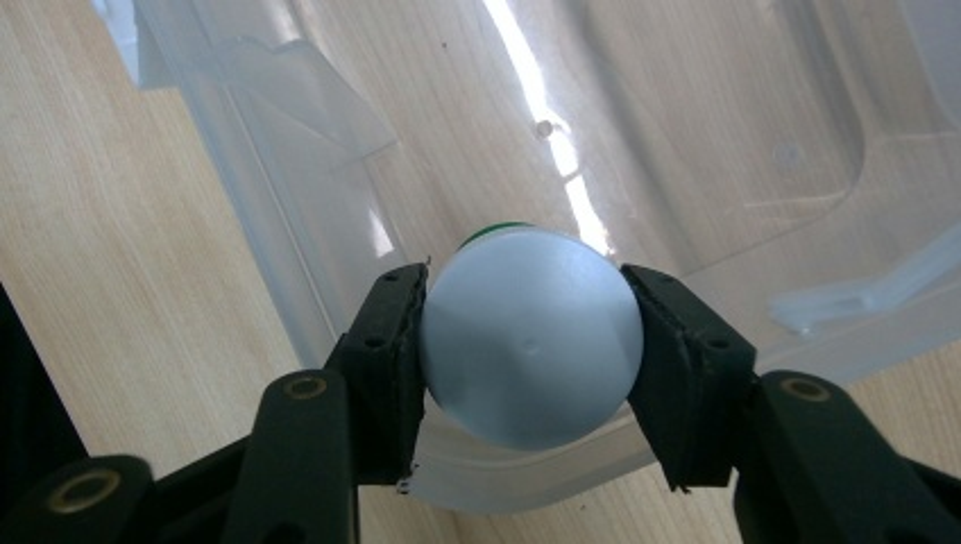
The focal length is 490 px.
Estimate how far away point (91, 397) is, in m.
0.198
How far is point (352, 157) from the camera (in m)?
0.188
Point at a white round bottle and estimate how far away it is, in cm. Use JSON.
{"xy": [526, 334], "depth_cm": 8.3}
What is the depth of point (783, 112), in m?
0.182
